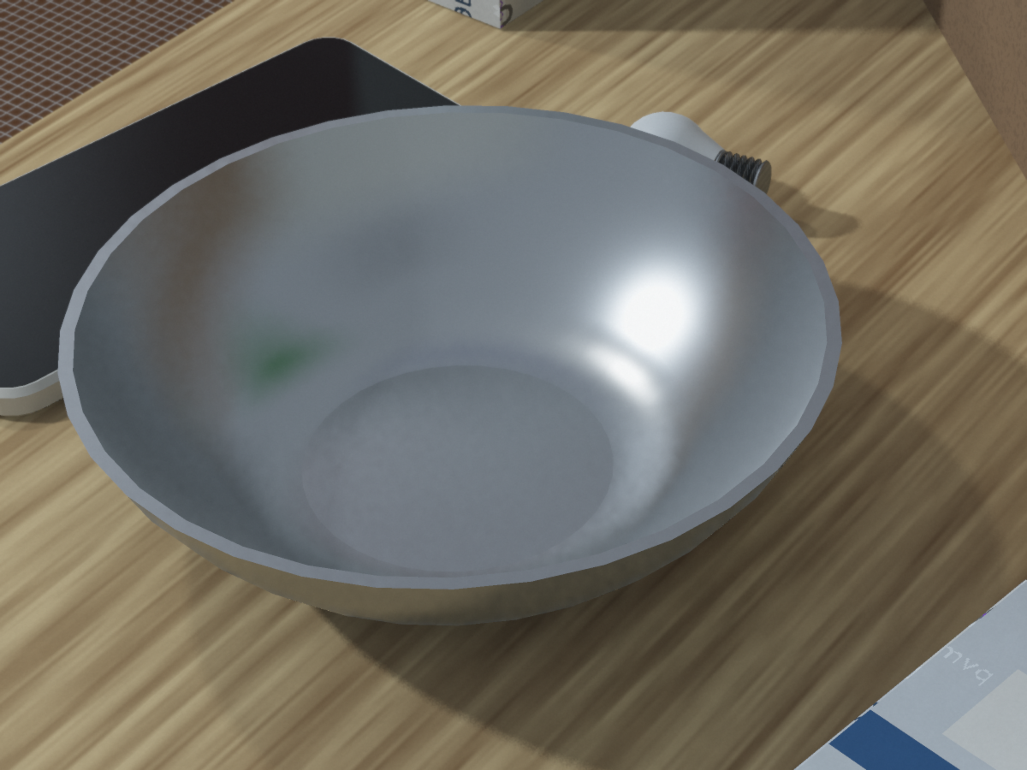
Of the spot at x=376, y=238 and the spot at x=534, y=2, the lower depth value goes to the spot at x=376, y=238.
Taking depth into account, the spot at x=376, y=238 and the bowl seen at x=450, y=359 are 1.3 inches apart.
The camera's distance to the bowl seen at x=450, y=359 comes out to 20.8 inches.
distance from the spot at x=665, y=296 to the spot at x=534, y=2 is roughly 6.4 inches
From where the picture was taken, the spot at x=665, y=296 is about 20.5 inches away.
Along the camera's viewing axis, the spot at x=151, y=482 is 18.3 inches out.
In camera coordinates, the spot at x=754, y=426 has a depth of 18.9 inches.
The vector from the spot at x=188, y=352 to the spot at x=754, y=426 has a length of 4.9 inches.
